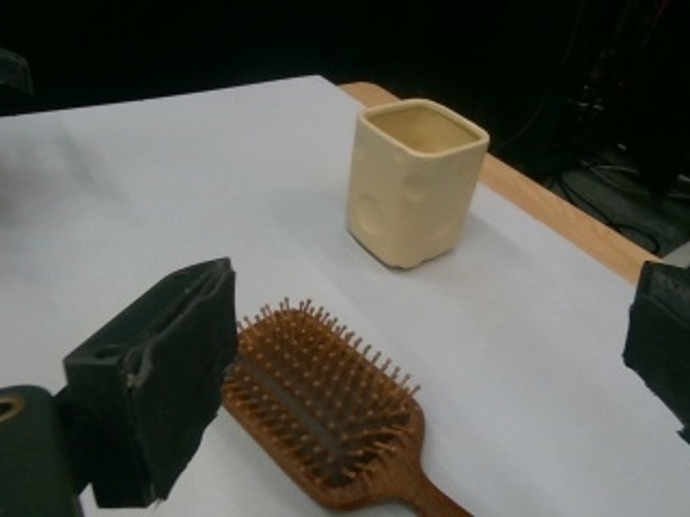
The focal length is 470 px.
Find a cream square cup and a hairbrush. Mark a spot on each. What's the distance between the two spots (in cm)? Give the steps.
Cream square cup: at (397, 216), depth ≈ 34.5 cm
Hairbrush: at (324, 406), depth ≈ 25.1 cm
Difference in the image plane ≈ 11.8 cm
Depth difference = 34.5 − 25.1 = 9.4 cm
Distance = √(difference in the image plane² + depth difference²) = √(11.8² + 9.4²) = 15.1 cm
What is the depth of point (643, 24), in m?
1.635
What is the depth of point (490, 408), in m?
0.299
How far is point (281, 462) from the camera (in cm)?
24.3
